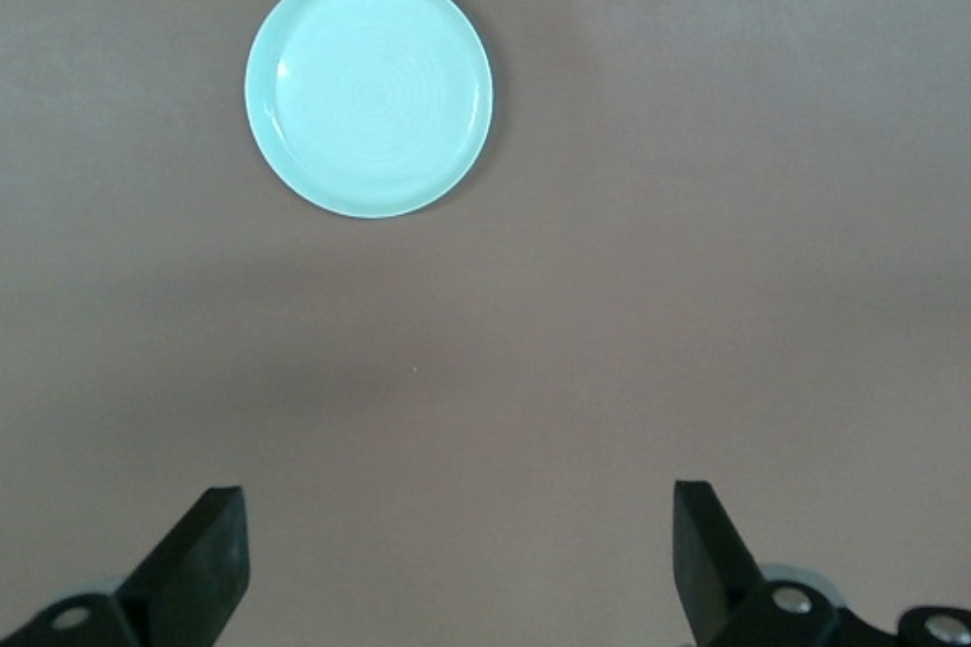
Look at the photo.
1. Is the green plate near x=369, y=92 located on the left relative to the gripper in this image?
yes
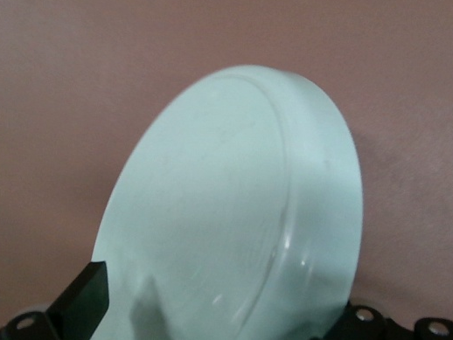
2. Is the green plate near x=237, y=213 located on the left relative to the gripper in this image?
no
